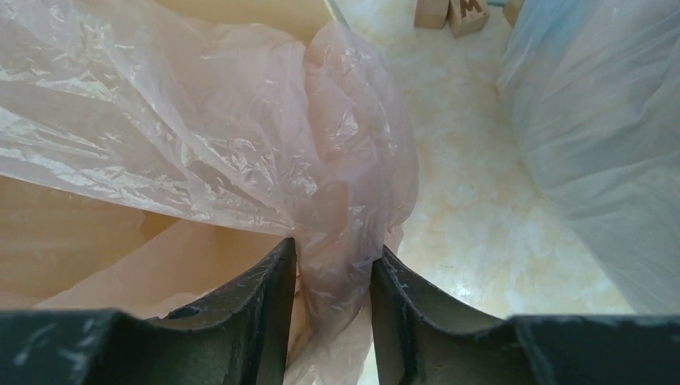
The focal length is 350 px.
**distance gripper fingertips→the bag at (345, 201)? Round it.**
3 cm.

